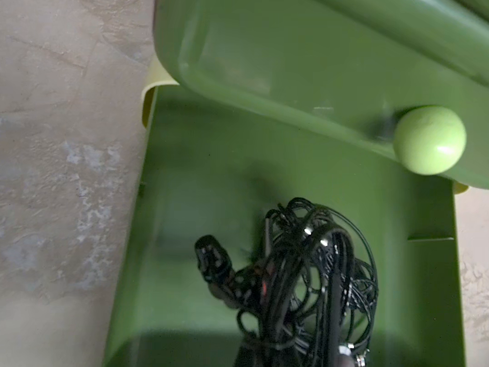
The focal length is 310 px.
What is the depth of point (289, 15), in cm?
7.4
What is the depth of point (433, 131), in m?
0.099
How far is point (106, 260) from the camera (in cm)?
16.0
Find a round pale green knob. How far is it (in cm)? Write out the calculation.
Pixel: (431, 130)
Opposite edges: (429, 106), (429, 174)
Span in the image = 174 - 106 = 68 px
Physical span ≈ 2.2 cm
Distance = focal length × physical span / span in the image = 310 × 2.2 / 68 = 10.0 cm
